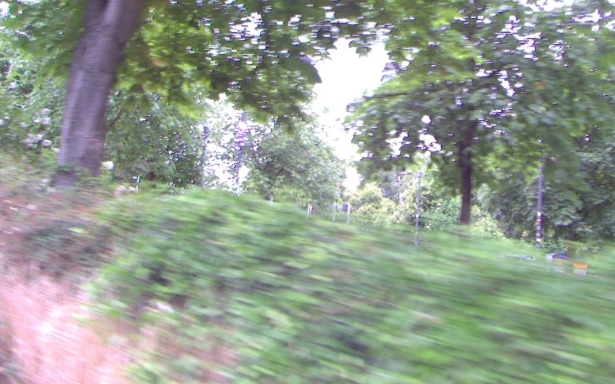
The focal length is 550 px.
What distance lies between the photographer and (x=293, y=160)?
21965 mm

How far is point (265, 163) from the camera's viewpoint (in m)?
25.4

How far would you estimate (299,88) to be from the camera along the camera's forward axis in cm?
777

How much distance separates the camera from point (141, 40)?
7.46 meters

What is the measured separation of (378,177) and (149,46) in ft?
17.2

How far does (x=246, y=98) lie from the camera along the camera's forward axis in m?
8.20

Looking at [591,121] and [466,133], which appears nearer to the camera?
[591,121]

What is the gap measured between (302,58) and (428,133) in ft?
18.4

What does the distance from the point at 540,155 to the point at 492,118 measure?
1.29m

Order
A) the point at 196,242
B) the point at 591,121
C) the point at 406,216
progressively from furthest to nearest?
the point at 406,216, the point at 591,121, the point at 196,242

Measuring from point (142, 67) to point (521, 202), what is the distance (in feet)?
59.6

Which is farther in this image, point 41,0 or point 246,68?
point 246,68

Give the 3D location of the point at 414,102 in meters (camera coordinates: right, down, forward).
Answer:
(2.00, -1.60, 10.05)

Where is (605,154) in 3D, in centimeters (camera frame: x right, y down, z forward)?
(1103, -136, 1960)

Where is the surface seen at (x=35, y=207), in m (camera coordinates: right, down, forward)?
(-1.92, 0.11, 3.99)

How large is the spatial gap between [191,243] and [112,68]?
331 cm

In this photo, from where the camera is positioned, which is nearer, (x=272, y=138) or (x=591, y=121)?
(x=591, y=121)

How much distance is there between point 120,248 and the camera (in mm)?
3185

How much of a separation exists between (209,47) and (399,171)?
519cm

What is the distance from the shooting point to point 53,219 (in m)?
3.57

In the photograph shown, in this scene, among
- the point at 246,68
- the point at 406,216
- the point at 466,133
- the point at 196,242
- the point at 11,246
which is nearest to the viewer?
the point at 196,242

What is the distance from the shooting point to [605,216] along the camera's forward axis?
2051 cm

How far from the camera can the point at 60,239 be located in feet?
11.6
